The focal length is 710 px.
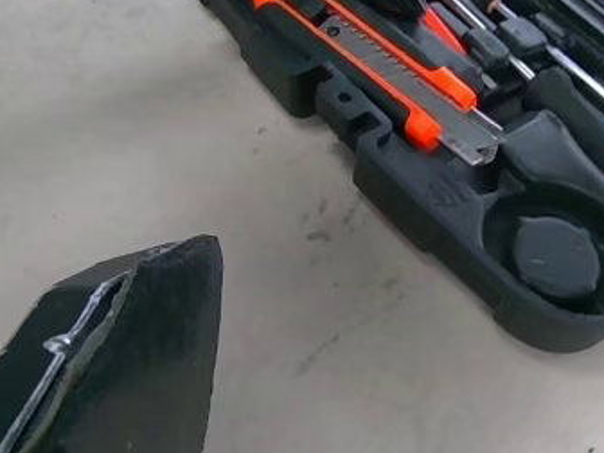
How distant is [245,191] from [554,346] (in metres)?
0.121

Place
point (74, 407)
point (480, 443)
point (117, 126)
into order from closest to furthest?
point (74, 407) → point (480, 443) → point (117, 126)

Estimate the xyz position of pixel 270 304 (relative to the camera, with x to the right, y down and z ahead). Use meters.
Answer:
(-0.010, 0.025, 0.236)

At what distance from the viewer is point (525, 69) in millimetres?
290

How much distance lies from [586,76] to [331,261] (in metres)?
0.148

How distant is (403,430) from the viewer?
0.217 metres

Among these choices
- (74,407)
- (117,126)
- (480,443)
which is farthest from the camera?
(117,126)

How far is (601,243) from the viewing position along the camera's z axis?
24.8cm

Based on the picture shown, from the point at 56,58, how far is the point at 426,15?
0.152 m

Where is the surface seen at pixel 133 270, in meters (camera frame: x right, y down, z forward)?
(-0.018, 0.005, 0.081)

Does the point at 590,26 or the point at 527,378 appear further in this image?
the point at 590,26

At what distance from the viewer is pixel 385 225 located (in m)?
0.259

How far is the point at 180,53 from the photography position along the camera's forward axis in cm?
29.4

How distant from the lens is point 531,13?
1.046ft

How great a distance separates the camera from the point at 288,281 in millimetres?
242

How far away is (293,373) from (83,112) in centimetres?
12.6

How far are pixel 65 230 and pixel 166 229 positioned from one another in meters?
0.032

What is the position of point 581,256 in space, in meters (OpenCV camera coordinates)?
(0.099, 0.011, 0.242)

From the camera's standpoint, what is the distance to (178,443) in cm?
8.9

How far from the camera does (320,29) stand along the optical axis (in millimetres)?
280

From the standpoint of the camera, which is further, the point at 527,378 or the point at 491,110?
the point at 491,110

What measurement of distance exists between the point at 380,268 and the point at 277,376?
0.053 m

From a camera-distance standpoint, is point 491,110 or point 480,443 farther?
point 491,110
